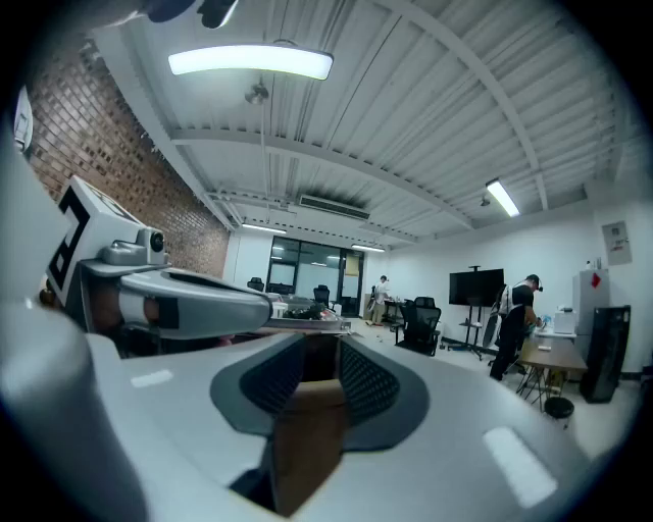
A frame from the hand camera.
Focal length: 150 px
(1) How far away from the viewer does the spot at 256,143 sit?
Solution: about 1.67 m
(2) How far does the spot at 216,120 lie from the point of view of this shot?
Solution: about 1.39 m
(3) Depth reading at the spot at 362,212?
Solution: about 3.23 m
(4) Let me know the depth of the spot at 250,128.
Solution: about 1.59 m
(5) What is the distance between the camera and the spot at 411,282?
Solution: about 4.00 m
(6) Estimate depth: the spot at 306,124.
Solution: about 1.62 m
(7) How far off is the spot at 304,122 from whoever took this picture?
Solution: about 1.59 m
